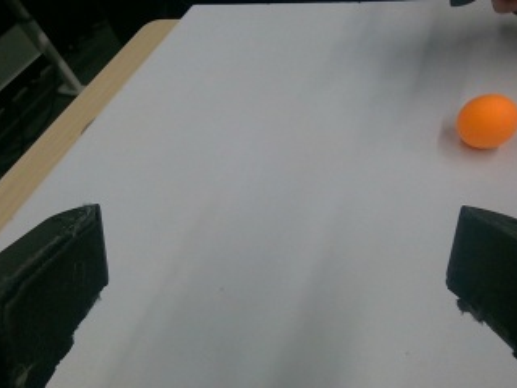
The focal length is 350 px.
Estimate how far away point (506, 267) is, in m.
0.073
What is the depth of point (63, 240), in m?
0.068
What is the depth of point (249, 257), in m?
0.264
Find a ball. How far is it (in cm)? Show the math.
Pixel: (488, 122)
Endpoints: (487, 94), (487, 149)
Apparent span = 149 − 94 = 55 px
True span ≈ 4.0 cm
Distance from the camera = focal length × true span ÷ apparent span = 350 × 4.0 ÷ 55 = 25.5 cm
